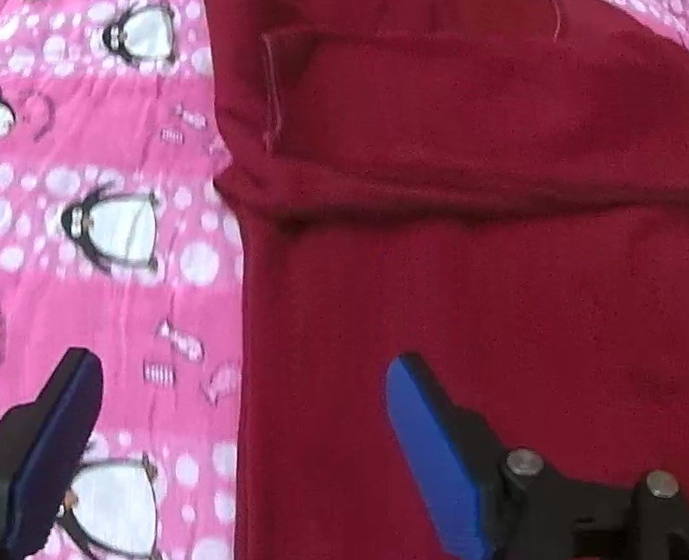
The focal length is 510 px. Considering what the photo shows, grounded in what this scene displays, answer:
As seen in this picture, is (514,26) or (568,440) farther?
(514,26)

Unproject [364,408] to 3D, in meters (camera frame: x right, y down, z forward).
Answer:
(0.009, 0.052, 0.203)

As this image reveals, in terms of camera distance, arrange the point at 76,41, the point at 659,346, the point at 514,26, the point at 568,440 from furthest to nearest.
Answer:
1. the point at 514,26
2. the point at 76,41
3. the point at 659,346
4. the point at 568,440

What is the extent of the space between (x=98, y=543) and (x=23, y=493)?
0.421ft

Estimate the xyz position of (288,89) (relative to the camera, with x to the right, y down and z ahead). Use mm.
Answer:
(-26, -96, 243)

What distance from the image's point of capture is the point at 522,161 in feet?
0.851

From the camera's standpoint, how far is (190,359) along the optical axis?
208mm

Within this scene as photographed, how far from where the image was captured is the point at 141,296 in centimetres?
21.7

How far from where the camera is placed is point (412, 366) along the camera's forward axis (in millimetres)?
113

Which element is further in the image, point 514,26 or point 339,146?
point 514,26

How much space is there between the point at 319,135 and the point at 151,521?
7.51 inches

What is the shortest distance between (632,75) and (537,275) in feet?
0.528

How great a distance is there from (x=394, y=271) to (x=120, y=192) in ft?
0.467

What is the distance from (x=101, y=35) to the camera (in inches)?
10.59

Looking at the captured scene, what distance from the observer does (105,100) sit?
26.0cm

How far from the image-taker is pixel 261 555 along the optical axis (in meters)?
0.168

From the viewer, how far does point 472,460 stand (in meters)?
0.085

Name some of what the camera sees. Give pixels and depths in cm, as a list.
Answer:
- dark red garment [497, 256]: 24.7 cm
